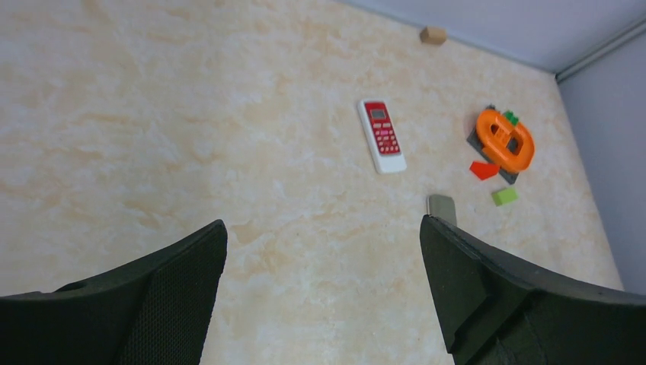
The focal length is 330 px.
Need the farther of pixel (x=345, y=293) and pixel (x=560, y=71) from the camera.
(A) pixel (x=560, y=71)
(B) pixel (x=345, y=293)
(A)
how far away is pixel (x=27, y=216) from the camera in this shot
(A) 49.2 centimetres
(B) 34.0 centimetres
(B)
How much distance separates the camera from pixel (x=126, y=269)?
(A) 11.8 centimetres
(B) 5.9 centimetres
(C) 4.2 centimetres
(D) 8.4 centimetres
(D)
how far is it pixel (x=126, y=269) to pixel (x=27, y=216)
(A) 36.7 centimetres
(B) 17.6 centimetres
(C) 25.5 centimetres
(A)
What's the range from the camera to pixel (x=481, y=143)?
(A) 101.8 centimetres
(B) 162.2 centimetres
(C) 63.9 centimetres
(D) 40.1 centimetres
(C)
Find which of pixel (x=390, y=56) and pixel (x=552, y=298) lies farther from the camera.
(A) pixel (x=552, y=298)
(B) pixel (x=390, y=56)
(B)
